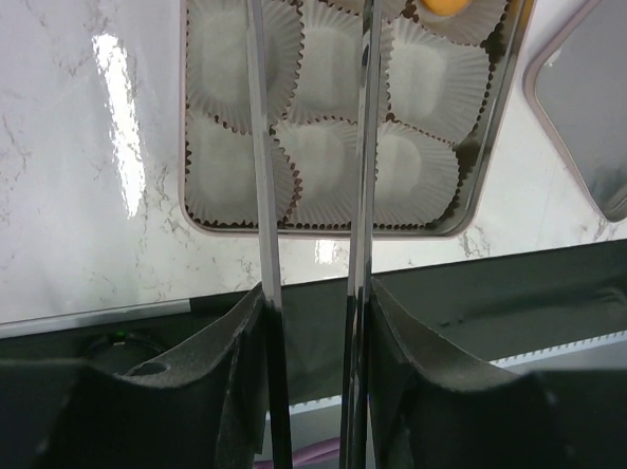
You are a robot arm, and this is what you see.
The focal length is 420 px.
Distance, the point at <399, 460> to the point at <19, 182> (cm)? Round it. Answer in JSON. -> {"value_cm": 26}
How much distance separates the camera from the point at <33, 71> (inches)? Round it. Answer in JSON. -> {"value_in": 9}
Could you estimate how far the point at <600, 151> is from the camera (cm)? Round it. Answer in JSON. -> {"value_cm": 34}
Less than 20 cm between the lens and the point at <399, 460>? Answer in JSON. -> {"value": true}
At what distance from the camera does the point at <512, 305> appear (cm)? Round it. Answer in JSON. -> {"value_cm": 38}
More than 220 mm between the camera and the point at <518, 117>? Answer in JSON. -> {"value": true}
